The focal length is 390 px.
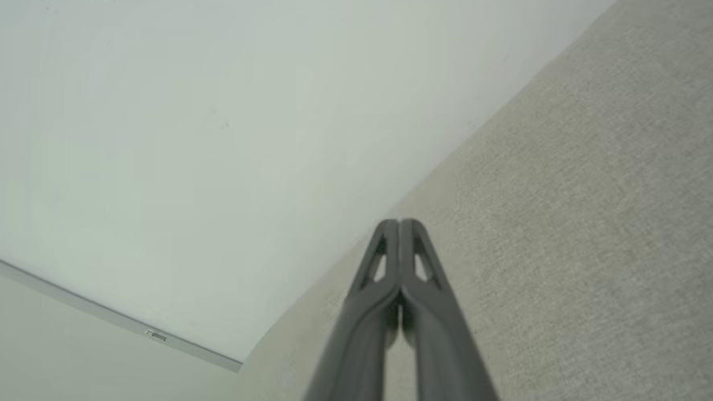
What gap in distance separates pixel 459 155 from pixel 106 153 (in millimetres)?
665

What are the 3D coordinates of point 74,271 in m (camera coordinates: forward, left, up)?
(0.983, 0.672, -0.172)

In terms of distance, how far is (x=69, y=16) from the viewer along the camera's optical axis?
0.63m

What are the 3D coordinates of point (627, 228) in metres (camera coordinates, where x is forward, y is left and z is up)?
(0.194, -0.146, -0.015)

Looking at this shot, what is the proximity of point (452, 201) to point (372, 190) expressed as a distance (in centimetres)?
34.2

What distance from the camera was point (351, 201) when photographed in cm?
73.4

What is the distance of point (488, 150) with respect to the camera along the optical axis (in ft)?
1.25

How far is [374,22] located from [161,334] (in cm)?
96.7

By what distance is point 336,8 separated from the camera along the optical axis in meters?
0.55

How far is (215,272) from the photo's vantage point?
90.8 centimetres

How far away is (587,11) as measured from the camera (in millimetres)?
491

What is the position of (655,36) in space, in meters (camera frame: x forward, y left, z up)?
(0.260, -0.217, 0.120)

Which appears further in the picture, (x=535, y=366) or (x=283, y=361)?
(x=283, y=361)

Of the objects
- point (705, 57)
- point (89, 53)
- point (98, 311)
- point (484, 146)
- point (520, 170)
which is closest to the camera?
point (705, 57)

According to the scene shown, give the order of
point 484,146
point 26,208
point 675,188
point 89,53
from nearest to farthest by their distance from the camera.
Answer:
point 675,188 → point 484,146 → point 89,53 → point 26,208

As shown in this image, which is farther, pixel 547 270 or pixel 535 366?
pixel 547 270

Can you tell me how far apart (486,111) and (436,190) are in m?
0.24

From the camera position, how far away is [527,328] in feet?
0.71

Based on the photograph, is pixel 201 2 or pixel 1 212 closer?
pixel 201 2

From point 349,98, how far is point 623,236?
0.49 metres

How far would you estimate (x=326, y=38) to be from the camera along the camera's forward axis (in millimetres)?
576

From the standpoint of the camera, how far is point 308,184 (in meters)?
0.73

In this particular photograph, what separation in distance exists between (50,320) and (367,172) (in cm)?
88.1
